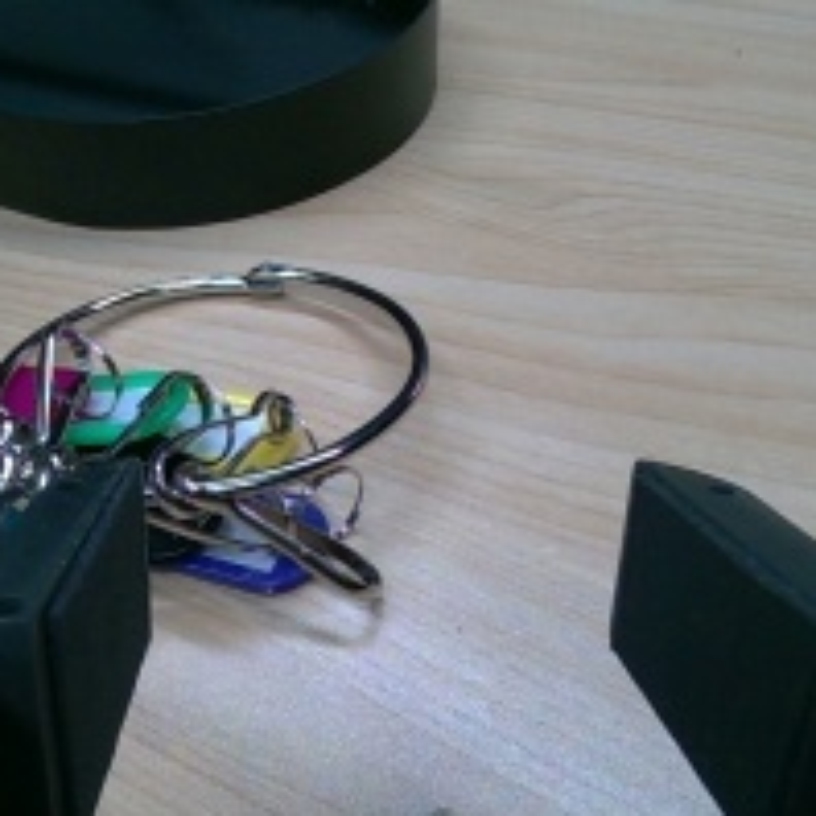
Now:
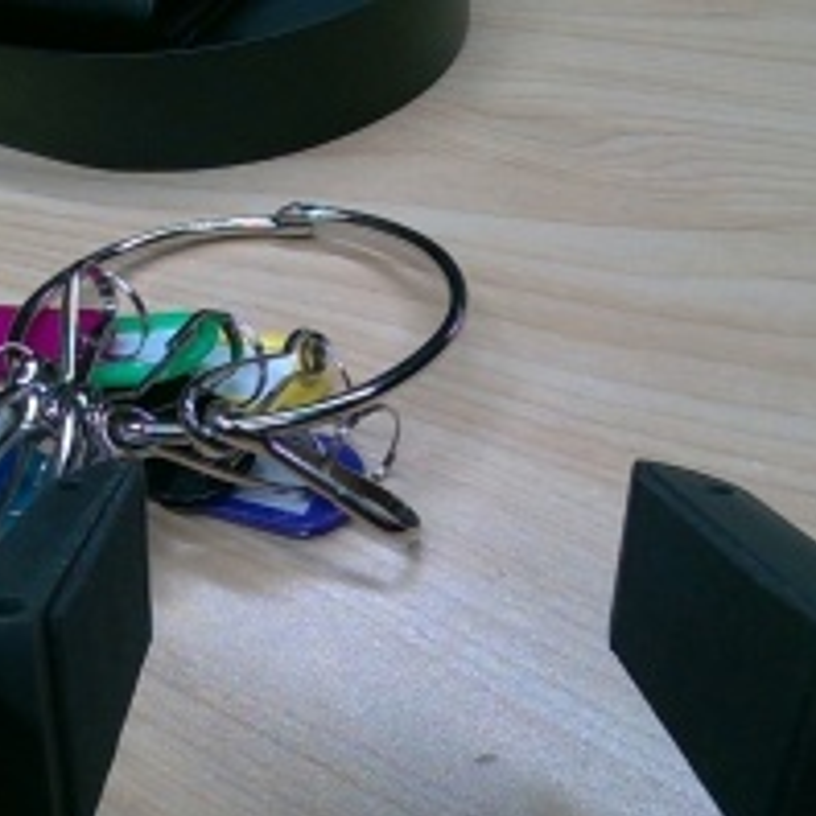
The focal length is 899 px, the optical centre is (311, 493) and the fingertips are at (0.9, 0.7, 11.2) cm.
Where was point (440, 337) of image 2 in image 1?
[405, 395]
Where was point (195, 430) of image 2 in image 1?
[164, 492]
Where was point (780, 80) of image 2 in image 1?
[732, 146]
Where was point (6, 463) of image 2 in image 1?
out of view
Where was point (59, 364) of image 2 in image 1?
[34, 425]
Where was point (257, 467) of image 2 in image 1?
[224, 526]
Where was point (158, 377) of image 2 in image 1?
[130, 436]
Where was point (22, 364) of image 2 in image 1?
out of view
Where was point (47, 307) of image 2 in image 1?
[24, 365]
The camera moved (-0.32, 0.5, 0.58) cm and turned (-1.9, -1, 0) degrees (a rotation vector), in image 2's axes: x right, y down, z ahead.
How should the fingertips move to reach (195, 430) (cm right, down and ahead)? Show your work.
Match in image 1: (164, 492)
Lens distortion: small
Corrected for the turn = (164, 492) rotated by (1.9, 1, 0) degrees = (180, 462)
Shift in y = 462 - 430 = 32 px
Pixels from centre = 462 - 493 = -31 px
Depth = (focal length * move down - pixels from centre * move ahead) / shift = (899 * 0.5 - (-31) * 0.58) / 32 = (449.5 - (-17.98)) / 32 = 467.48 / 32 = 14.6 cm
Right of the camera = (x - centre x) * depth / focal length = (195 - 311) * 14.6 / 899 = -1.9 cm
Down from the camera = (y - centre y) * depth / focal length = (430 - 493) * 14.6 / 899 = -1.0 cm
Offset = (right, down, depth) - fingertips = (-1.9, -1.0, 14.6) - (0.9, 0.7, 11.2) = (-2.8, -1.7, 3.4) cm
Between the fingers? no
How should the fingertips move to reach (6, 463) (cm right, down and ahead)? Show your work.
Match in image 1: out of view, so can't triangulate
Estimated depth ~ 14.9 cm
Right of the camera = (x - centre x) * depth / focal length = (6 - 311) * 14.9 / 899 = -5.1 cm
Down from the camera = (y - centre y) * depth / focal length = (463 - 493) * 14.9 / 899 = -0.5 cm
Offset = (right, down, depth) - fingertips = (-5.1, -0.5, 14.9) - (0.9, 0.7, 11.2) = (-6.0, -1.2, 3.7) cm
Between the fingers? no
